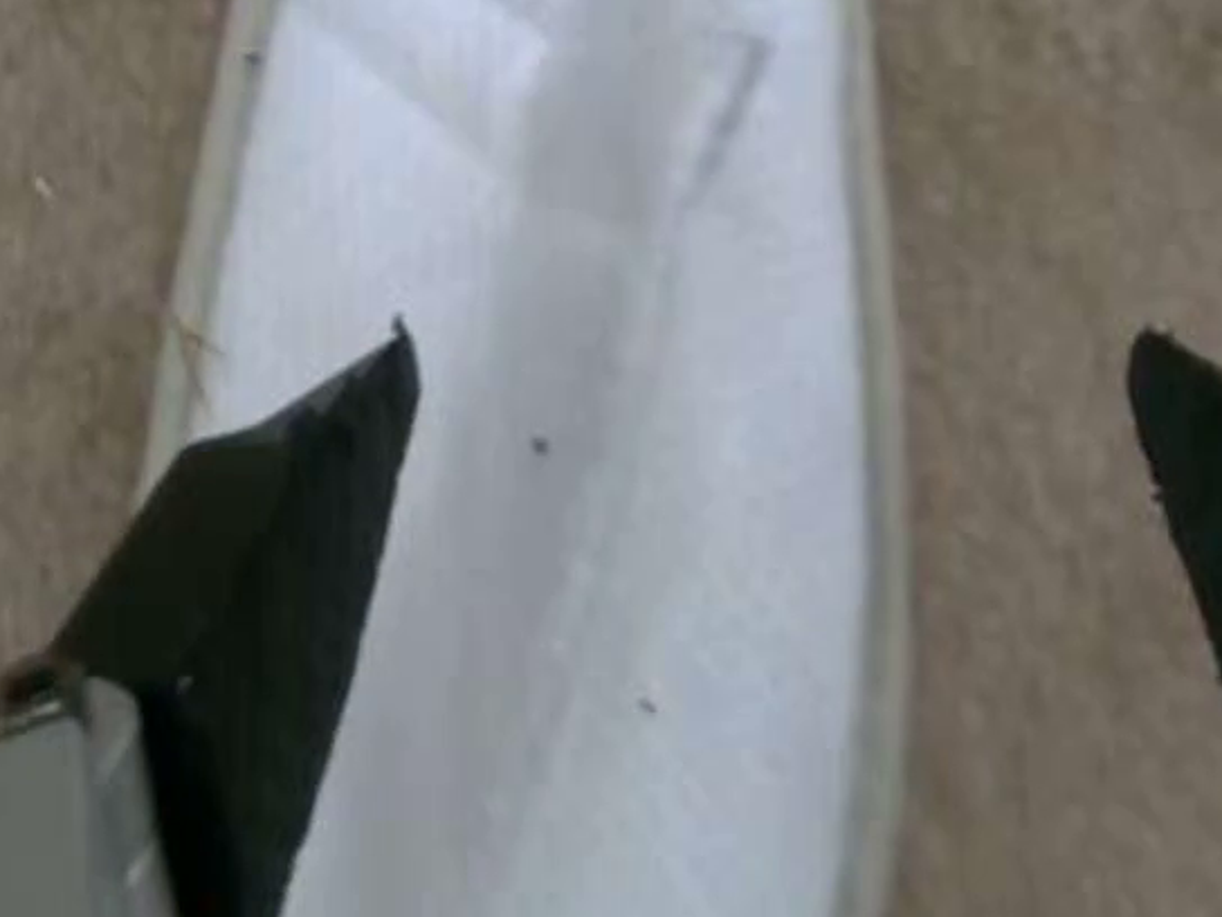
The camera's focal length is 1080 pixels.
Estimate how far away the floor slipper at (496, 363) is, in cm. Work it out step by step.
True span ≈ 11.1 cm
Opposite edges: (156, 389), (887, 334)
Span in the image = √((887 - 156)² + (389 - 334)²) = 733 px
Depth = focal length × true span / span in the image = 1080 × 11.1 / 733 = 16.4 cm
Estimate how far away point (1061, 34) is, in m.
0.18
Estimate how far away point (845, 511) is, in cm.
16.6
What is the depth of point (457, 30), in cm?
16.5
